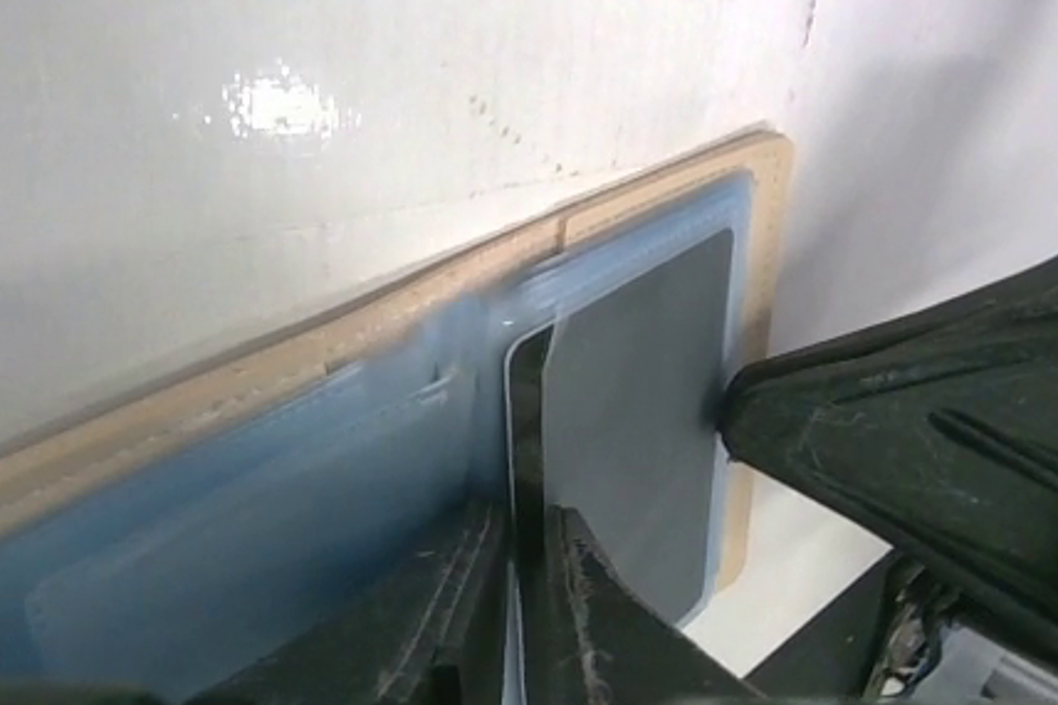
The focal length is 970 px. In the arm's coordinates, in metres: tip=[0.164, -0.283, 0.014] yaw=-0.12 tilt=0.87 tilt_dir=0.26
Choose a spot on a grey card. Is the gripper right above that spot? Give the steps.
Grey card: pixel (639, 401)
Where the gripper would land: (498, 502)
Offset right in the image ≈ 0.032 m
Offset up in the image ≈ 0.004 m
Image right, in the arm's axes = (cos(yaw), sin(yaw)) = (cos(-0.12), sin(-0.12)) = (0.993, -0.120)
Image up, in the arm's axes = (-sin(yaw), cos(yaw)) = (0.120, 0.993)
Move = offset right × image right + offset up × image up = 0.032 × (0.993, -0.120) + 0.004 × (0.120, 0.993) = (0.032, 0.000) m
Goal = tip + move = (0.164, -0.283) + (0.032, 0.000) = (0.196, -0.283) m
Distance to move = √(0.032² + 0.000²) = 0.032 m
Lined up (within 0.02 m)? 0.032 ≥ 0.02, so no
